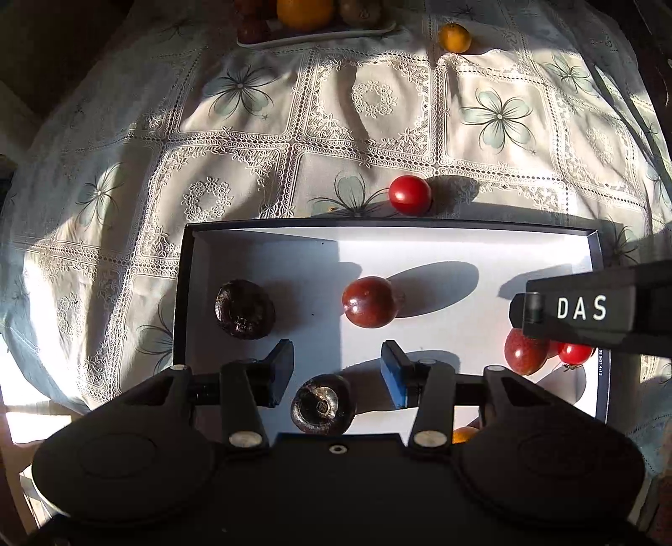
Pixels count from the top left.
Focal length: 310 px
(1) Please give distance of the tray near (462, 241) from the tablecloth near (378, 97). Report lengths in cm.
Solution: 16.2 cm
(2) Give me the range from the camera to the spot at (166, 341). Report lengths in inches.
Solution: 8.9 in
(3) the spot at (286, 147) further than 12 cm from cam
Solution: yes
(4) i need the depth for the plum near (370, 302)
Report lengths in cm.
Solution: 20.1 cm
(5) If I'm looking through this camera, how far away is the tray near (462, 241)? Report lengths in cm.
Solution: 23.4 cm
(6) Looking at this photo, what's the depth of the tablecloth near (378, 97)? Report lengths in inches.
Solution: 10.6 in
